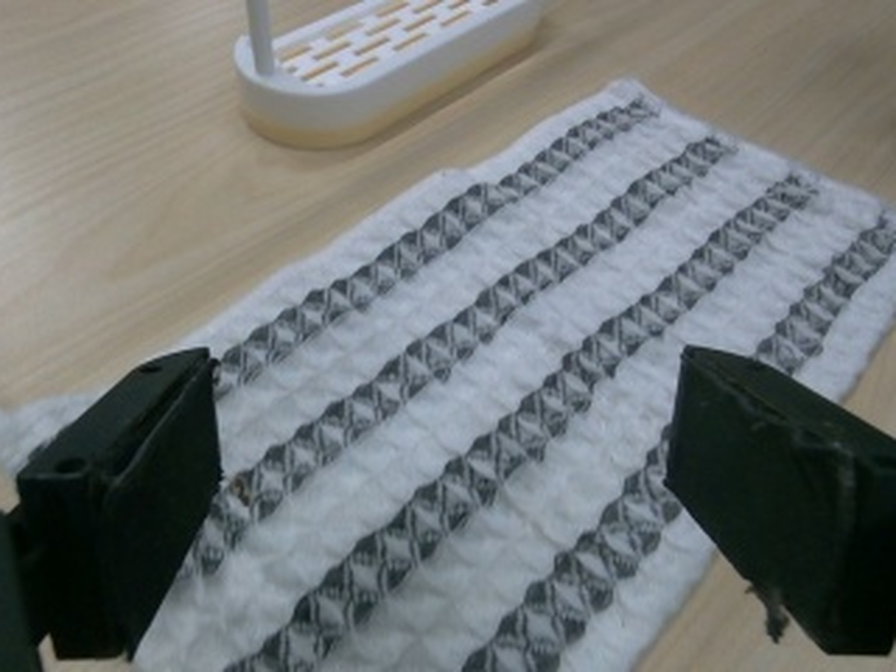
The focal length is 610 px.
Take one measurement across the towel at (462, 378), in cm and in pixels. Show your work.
True size ~ 14.3 cm
Endpoints: (310, 259), (704, 568)
Apparent size = sqrt((704 - 310)**2 + (568 - 259)**2) = 501 px
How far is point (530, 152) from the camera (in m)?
0.241
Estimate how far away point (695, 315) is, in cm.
19.5
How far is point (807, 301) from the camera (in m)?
0.197
